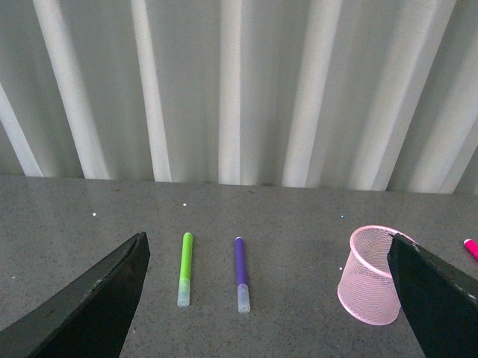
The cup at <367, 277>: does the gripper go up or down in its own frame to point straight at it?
For pointing at the cup at <367, 277>, the required vertical shift in the end effector's frame is down.

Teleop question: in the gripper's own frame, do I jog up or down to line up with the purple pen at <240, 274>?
For pointing at the purple pen at <240, 274>, the required vertical shift in the tool frame is down.

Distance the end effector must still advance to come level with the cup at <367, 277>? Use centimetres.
The cup at <367, 277>: 17 centimetres.

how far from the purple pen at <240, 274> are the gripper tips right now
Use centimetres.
My estimate: 35 centimetres.

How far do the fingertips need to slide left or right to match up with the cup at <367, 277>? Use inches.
Roughly 6 inches to the right for the cup at <367, 277>.

